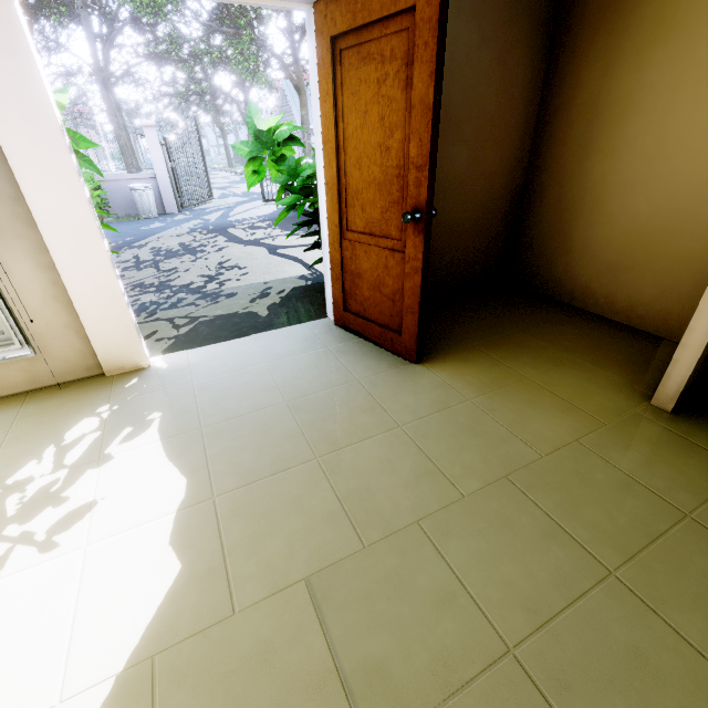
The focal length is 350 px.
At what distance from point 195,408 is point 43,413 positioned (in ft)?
3.07

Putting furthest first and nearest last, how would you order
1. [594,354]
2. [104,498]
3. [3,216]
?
[594,354] → [3,216] → [104,498]

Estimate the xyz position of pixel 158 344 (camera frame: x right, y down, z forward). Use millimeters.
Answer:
(-1613, -78, 2924)

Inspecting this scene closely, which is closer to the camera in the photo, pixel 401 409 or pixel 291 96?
pixel 401 409

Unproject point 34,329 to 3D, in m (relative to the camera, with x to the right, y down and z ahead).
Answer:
(-2.03, -0.16, 2.25)

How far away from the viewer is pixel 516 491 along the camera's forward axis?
1587 millimetres

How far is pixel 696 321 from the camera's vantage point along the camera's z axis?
1800mm

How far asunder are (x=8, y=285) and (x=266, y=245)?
18.6ft

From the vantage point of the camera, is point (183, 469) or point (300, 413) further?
point (300, 413)

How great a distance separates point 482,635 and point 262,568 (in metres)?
0.79

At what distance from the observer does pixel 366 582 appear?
1274 mm

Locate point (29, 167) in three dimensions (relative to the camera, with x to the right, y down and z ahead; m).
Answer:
(-1.74, -1.00, 1.89)

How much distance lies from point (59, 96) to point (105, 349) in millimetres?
2180

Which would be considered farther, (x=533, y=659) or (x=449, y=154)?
(x=449, y=154)

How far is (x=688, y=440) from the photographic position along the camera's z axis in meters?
1.82

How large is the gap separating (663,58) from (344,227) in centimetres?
239

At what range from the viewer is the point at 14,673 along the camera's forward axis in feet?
3.54

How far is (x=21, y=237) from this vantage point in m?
2.03

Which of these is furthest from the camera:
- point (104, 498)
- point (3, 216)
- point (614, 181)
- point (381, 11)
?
point (614, 181)

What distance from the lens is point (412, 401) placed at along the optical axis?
2.17 metres

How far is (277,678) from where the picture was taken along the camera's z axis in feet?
3.44

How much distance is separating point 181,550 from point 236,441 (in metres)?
0.60

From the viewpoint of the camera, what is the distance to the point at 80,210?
2.06 m
